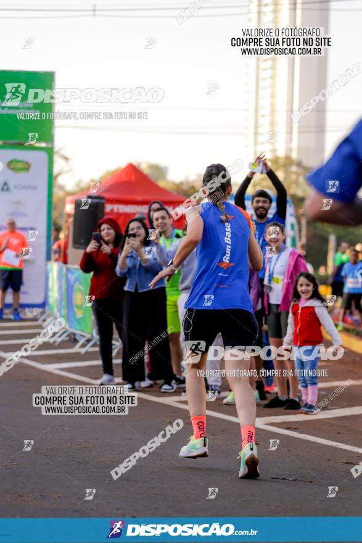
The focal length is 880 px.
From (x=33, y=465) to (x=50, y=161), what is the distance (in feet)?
48.5

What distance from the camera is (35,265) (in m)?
20.0

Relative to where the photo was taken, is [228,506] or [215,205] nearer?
[228,506]

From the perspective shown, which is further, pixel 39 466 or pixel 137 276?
pixel 137 276

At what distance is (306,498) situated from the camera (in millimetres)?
5188

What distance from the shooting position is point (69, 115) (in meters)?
13.0

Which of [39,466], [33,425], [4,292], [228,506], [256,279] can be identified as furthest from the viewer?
[4,292]

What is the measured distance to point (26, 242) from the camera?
1945cm

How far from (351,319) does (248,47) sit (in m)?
9.37

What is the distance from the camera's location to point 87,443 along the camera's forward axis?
6.90 m

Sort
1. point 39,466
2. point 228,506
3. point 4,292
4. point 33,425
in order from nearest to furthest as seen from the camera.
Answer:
1. point 228,506
2. point 39,466
3. point 33,425
4. point 4,292

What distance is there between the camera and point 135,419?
811 centimetres

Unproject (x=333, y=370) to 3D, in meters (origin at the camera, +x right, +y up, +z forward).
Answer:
(2.09, -1.36, 12.03)

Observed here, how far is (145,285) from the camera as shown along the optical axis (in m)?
9.84

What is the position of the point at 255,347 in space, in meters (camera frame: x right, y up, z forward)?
(0.78, -0.80, 9.19)

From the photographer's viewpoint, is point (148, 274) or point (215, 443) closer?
point (215, 443)

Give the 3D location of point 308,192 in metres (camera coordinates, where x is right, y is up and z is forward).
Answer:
(0.33, 0.20, 2.23)

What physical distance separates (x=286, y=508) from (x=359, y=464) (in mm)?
1433

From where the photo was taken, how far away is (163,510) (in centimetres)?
484

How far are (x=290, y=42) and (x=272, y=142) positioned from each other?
143 cm

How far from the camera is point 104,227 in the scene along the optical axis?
33.4 ft

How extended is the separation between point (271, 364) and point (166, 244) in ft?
5.99

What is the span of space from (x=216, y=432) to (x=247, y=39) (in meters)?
6.29
